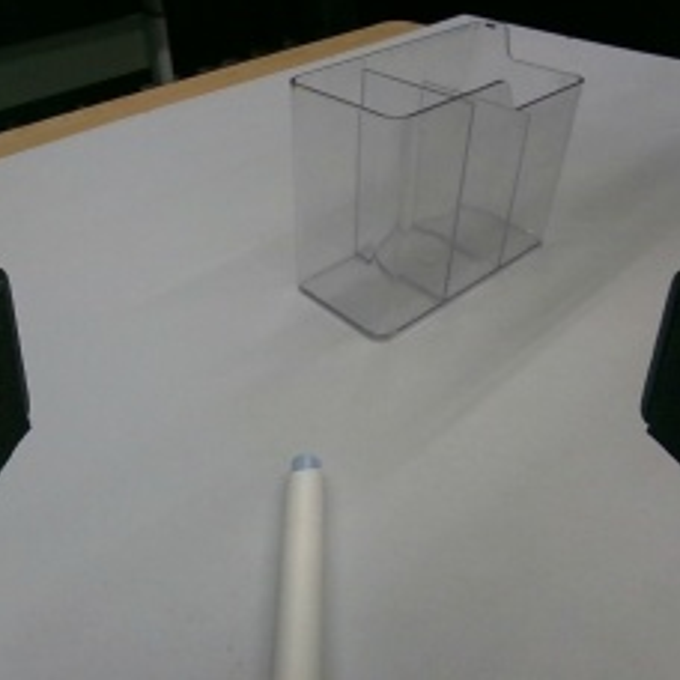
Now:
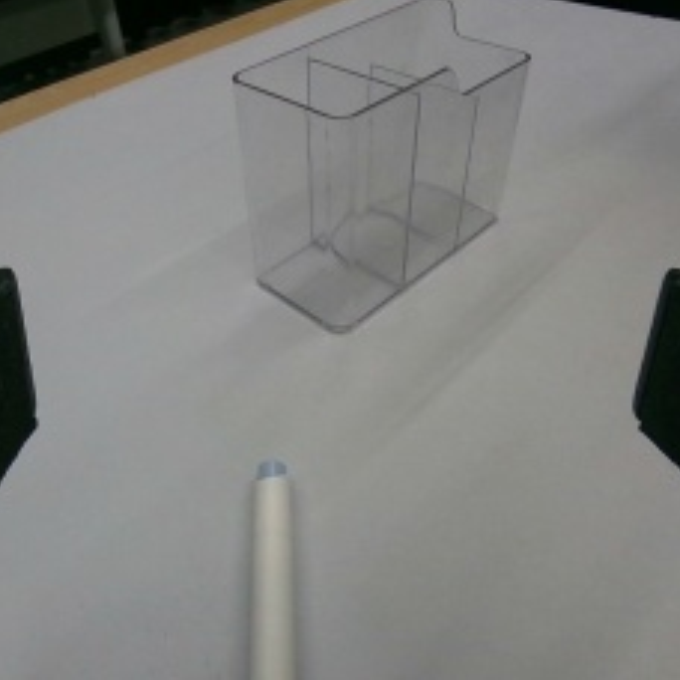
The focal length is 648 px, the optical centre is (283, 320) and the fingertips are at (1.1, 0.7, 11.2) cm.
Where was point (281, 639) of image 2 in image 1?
[309, 627]
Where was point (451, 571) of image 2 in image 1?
[485, 576]
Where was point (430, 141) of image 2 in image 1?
[480, 158]
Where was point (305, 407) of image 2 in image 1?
[342, 409]
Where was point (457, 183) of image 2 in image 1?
[503, 206]
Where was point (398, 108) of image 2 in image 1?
[450, 117]
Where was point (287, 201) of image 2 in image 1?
[333, 211]
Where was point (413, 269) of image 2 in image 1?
[455, 285]
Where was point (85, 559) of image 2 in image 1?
[107, 545]
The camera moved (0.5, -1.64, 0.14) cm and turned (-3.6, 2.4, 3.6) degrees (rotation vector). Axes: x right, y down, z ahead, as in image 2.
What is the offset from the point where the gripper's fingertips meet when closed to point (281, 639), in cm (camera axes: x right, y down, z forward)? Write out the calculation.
Match in image 1: (309, 627)
Lens distortion: small
With the camera's turn undone = (309, 627) rotated by (3.6, -2.4, -3.6) degrees = (299, 577)
Parallax in y = 577 - 639 = -62 px
Pixels from centre = 577 - 320 = 257 px
Depth = (focal length * move down - pixels from centre * move ahead) / parallax = (648 * (-1.64) - 257 * 0.14) / (-62) = (-1062.72 - 35.98) / (-62) = -1098.7 / (-62) = 17.7 cm
Right of the camera = (x - centre x) * depth / focal length = (281 - 283) * 17.7 / 648 = -0.1 cm
Down from the camera = (y - centre y) * depth / focal length = (639 - 320) * 17.7 / 648 = 8.7 cm
Offset = (right, down, depth) - fingertips = (-0.1, 8.7, 17.7) - (1.1, 0.7, 11.2) = (-1.2, 8.0, 6.5) cm
Between the fingers? no
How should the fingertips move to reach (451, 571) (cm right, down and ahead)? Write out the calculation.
Match in image 1: (485, 576)
Lens distortion: small
With the camera's turn undone = (485, 576) rotated by (3.6, -2.4, -3.6) degrees = (465, 515)
Parallax in y = 515 - 571 = -56 px
Pixels from centre = 515 - 320 = 195 px
Depth = (focal length * move down - pixels from centre * move ahead) / parallax = (648 * (-1.64) - 195 * 0.14) / (-56) = (-1062.72 - 27.3) / (-56) = -1090.02 / (-56) = 19.5 cm
Right of the camera = (x - centre x) * depth / focal length = (451 - 283) * 19.5 / 648 = 5.1 cm
Down from the camera = (y - centre y) * depth / focal length = (571 - 320) * 19.5 / 648 = 7.6 cm
Offset = (right, down, depth) - fingertips = (5.1, 7.6, 19.5) - (1.1, 0.7, 11.2) = (4.0, 6.9, 8.3) cm
Between the fingers? no
